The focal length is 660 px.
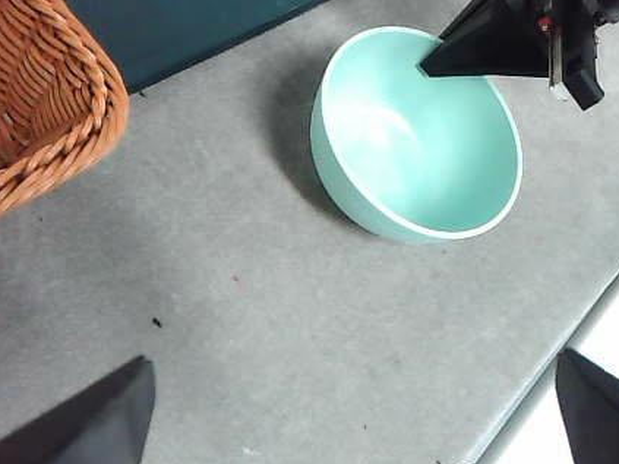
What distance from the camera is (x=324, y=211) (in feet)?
1.20

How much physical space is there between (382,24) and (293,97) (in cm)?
9.2

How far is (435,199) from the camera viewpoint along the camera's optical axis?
14.92 inches

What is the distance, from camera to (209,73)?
0.37 metres

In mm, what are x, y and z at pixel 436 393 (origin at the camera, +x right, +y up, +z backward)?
(67, -85, -350)

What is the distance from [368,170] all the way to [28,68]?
183 millimetres

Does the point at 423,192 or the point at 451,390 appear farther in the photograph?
the point at 423,192

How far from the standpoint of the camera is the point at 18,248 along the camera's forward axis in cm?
30.9

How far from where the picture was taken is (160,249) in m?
0.33

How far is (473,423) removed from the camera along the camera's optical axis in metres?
0.35

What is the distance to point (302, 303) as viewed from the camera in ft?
1.13

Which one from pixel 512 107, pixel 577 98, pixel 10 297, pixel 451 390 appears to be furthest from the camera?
pixel 512 107

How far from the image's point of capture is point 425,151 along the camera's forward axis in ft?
1.31

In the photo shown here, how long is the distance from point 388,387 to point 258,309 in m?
0.08

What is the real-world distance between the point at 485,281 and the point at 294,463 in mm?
152

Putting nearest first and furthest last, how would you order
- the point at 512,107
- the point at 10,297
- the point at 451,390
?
1. the point at 10,297
2. the point at 451,390
3. the point at 512,107

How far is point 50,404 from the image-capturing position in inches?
11.47

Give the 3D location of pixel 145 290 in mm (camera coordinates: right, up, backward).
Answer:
(-77, -27, -320)

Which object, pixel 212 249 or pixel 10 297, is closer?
pixel 10 297

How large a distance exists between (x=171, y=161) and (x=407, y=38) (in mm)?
142

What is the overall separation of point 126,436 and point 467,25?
29.9 cm

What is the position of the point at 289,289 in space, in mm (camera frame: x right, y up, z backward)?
(-10, -29, -344)

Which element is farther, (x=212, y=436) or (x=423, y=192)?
(x=423, y=192)
